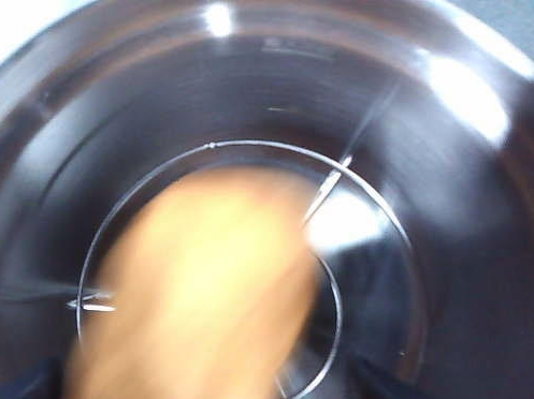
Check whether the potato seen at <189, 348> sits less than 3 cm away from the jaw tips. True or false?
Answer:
True.
